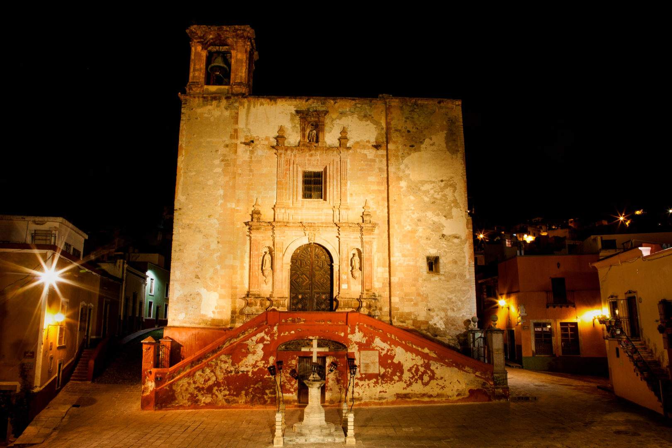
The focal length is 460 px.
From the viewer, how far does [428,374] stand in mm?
14023

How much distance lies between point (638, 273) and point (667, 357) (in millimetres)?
2740

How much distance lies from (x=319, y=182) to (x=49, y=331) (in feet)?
36.6

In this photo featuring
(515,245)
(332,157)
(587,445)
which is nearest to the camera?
(587,445)

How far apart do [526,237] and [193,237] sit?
37.1m

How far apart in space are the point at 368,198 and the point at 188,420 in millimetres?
10417

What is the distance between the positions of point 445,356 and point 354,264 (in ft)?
16.9

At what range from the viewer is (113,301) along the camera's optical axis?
24.1 metres

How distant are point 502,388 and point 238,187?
12.0 m

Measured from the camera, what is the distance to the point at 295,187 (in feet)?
61.4

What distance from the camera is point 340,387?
45.6 ft

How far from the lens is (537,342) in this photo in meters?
23.1

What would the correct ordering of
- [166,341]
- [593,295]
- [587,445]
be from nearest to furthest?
1. [587,445]
2. [166,341]
3. [593,295]

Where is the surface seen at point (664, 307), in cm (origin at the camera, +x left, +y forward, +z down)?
(-946, 1313, 241)

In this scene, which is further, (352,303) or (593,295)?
(593,295)

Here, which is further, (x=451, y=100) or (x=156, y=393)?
(x=451, y=100)

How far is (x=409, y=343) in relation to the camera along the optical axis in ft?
46.6

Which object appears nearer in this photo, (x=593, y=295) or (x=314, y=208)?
(x=314, y=208)

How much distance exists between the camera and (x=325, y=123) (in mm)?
19234

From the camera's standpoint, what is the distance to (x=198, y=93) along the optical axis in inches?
753

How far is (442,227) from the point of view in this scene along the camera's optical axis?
18.5 meters

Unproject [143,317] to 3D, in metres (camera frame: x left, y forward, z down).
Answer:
(12.74, 30.23, 6.22)

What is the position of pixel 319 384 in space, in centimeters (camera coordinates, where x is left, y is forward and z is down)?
(39, 1079, 379)
